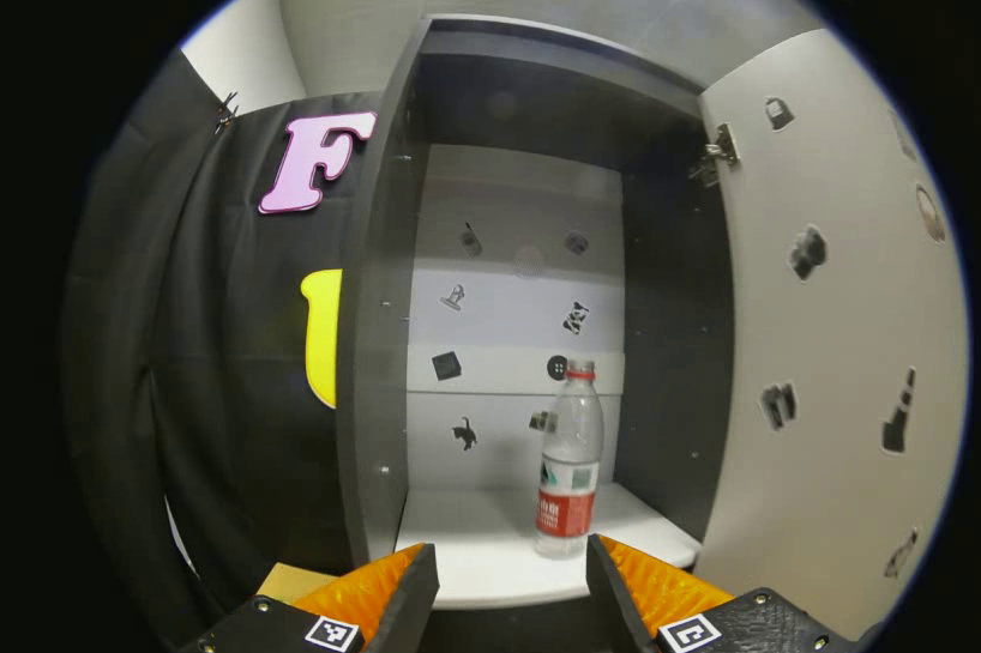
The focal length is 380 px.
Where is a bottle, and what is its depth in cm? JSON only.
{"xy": [575, 418], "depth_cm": 33.1}
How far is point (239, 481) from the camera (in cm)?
64.2
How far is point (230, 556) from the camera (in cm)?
63.1
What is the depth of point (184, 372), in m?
0.612
